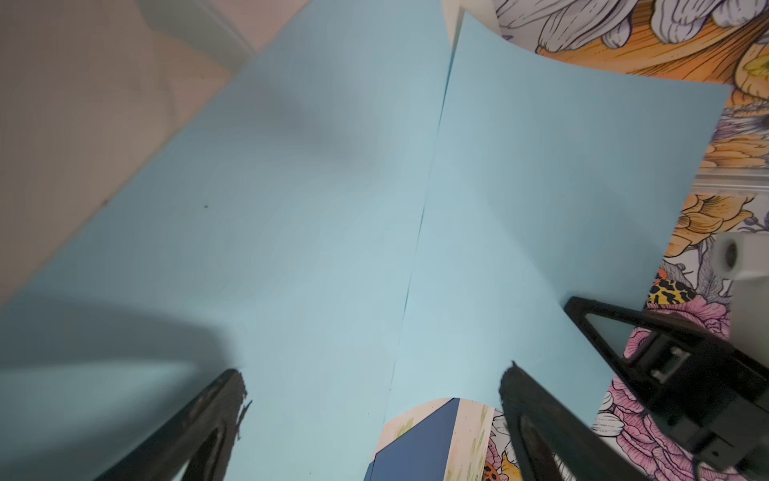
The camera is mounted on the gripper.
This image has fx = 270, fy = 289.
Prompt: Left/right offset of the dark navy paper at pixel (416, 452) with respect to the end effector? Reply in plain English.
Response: Lining my fingers up with the dark navy paper at pixel (416, 452) takes a sideways move of 0.040 metres to the right.

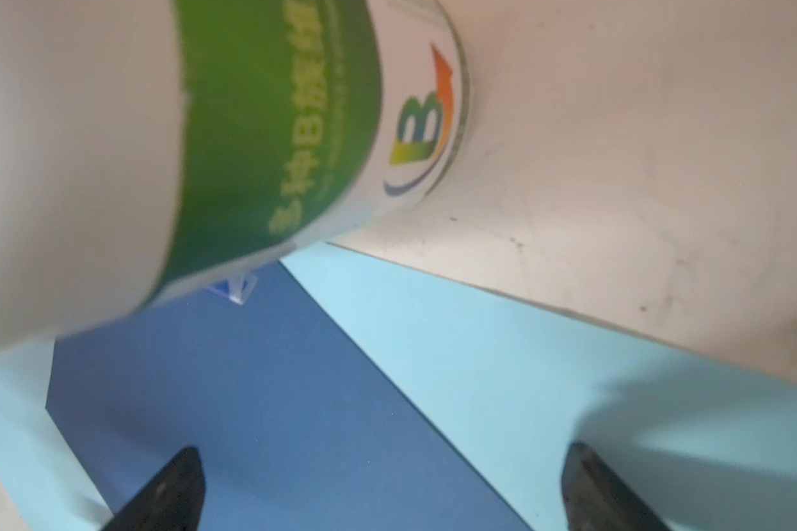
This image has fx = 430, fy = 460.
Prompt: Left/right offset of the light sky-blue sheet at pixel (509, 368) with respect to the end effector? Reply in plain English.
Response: Lining my fingers up with the light sky-blue sheet at pixel (509, 368) takes a sideways move of 0.031 metres to the right.

